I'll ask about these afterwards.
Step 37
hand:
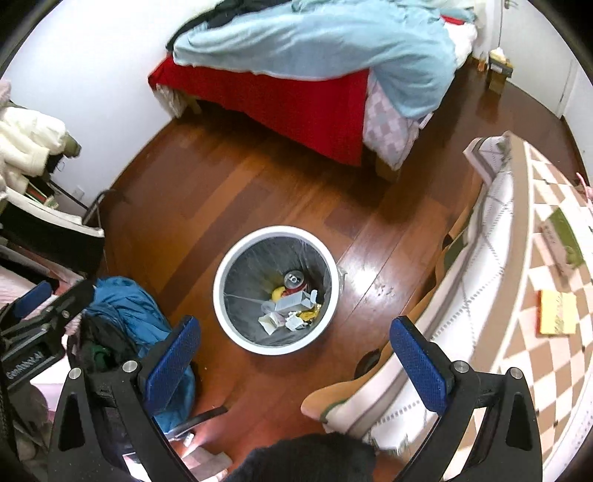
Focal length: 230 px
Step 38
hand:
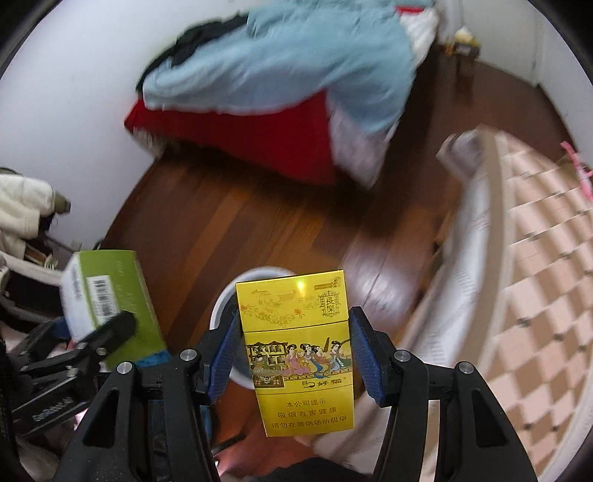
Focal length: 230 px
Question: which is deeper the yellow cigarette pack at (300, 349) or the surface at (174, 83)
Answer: the surface at (174, 83)

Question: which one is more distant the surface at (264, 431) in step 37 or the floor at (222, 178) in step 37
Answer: the floor at (222, 178) in step 37

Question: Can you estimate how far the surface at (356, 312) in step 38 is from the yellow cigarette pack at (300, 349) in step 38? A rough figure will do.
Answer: approx. 3 cm

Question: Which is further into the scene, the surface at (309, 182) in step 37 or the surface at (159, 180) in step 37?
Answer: the surface at (159, 180) in step 37

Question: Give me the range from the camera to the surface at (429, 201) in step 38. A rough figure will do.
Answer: approx. 72 cm

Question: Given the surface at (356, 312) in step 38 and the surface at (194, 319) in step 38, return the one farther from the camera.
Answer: the surface at (194, 319) in step 38

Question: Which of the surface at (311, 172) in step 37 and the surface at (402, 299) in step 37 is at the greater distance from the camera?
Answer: the surface at (311, 172) in step 37

